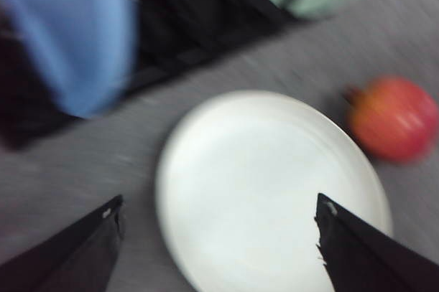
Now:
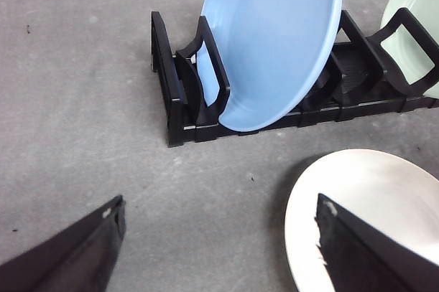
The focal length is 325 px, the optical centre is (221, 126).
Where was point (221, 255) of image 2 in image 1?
hidden
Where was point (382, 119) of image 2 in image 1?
[256, 53]
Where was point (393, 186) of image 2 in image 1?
[271, 125]
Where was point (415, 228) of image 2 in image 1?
[297, 162]
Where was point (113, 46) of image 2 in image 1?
out of view
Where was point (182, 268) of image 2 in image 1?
hidden
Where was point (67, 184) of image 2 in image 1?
out of view
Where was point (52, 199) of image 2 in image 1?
out of view
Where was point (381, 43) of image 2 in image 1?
out of view
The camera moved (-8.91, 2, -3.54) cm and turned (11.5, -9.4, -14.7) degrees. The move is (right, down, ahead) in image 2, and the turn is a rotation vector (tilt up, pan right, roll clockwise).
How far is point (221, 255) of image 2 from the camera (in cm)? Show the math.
Match in image 1: hidden, so can't triangulate
Depth by eye ≈ 29.6 cm
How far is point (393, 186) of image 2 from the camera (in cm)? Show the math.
Match in image 1: (271, 125)
Lens distortion: small
With the camera's turn undone = (271, 125) rotated by (-11.5, 9.4, 14.7) degrees = (319, 213)
Parallax in x = 319 - 393 = -74 px
Pixels from centre = 319 - 221 = 98 px
Depth = (focal length · move right - pixels from centre · move ahead) / parallax = (325 · (-8.91) - 98 · (-3.54)) / (-74) = (-2895.75 - (-346.92)) / (-74) = -2548.83 / (-74) = 34.4 cm
